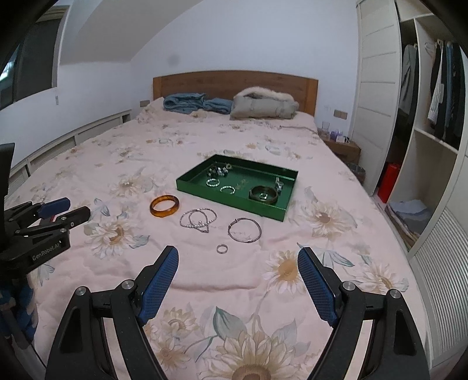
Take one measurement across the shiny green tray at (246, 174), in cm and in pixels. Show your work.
Real size ≈ 30.7 cm
Edges: (190, 170), (290, 196)
Size in pixels = √((290 - 190)² + (196 - 170)²) = 103 px
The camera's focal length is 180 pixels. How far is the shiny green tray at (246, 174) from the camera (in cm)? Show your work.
Distance from the camera = focal length · real size / size in pixels = 180 · 30.7 / 103 = 53.7 cm
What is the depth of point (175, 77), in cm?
162.6
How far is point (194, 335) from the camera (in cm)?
19.1
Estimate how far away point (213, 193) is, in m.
0.439
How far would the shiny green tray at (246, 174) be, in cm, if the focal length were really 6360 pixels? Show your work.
Distance from the camera = focal length · real size / size in pixels = 6360 · 30.7 / 103 = 1895.7 cm
